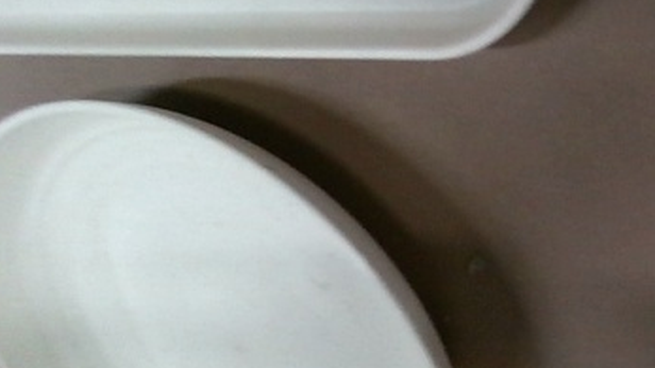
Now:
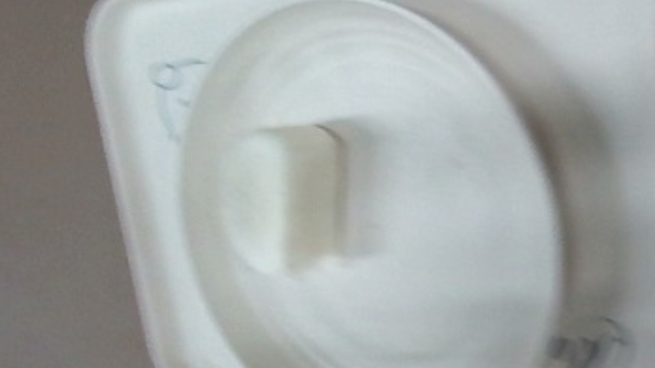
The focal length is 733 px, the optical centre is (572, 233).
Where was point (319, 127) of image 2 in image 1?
out of view
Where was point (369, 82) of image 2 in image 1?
out of view
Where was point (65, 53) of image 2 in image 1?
out of view
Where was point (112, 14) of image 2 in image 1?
out of view
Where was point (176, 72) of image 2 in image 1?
out of view
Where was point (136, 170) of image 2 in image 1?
out of view
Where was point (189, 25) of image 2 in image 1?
out of view
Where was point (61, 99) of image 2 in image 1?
out of view
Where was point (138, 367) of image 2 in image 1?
out of view
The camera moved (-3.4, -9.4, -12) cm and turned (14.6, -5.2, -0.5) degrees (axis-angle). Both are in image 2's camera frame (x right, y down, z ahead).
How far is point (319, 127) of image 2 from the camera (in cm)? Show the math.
In image 1: out of view, so can't triangulate
Depth ≈ 34.1 cm
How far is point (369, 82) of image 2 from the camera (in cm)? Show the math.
In image 1: out of view, so can't triangulate
Depth ≈ 32.5 cm
